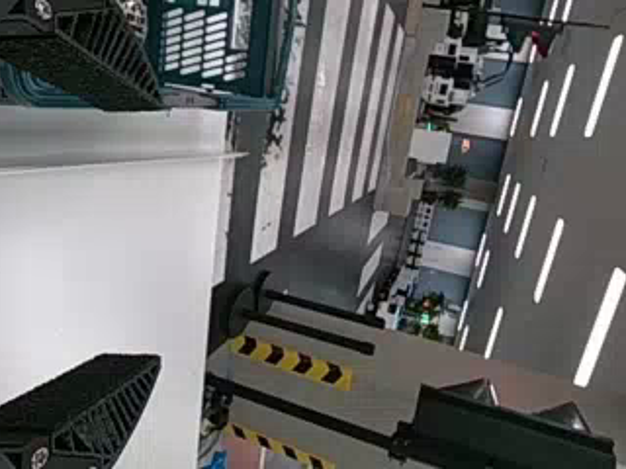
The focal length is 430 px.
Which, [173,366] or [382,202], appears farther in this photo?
[382,202]

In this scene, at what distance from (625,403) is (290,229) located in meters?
2.521

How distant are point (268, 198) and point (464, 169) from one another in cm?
1208.8

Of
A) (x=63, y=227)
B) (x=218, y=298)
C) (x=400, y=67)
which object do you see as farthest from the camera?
(x=400, y=67)

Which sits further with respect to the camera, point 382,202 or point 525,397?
point 382,202

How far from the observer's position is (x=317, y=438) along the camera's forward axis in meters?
2.644

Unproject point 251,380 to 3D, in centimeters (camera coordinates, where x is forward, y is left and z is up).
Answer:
(273.1, 39.3, -93.7)

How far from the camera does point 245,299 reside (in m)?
2.721

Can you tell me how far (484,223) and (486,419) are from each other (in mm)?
12785

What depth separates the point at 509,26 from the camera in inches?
218.74

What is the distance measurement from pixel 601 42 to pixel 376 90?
359.5 centimetres

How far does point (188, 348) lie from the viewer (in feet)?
2.311

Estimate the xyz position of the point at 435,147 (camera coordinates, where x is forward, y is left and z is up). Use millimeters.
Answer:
(8518, -2477, 1762)

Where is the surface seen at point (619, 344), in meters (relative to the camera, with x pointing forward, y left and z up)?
(3.382, -2.496, -0.903)

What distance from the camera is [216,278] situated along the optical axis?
2362 millimetres

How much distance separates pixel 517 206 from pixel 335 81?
284.94 inches

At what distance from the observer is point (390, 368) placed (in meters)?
2.690

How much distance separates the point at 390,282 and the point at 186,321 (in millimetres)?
10460

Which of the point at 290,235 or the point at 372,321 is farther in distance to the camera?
the point at 290,235

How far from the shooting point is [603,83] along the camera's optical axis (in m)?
5.273

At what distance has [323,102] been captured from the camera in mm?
3340

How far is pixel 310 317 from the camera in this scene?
10.922 feet

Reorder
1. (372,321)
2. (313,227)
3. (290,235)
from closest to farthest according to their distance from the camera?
(372,321)
(290,235)
(313,227)
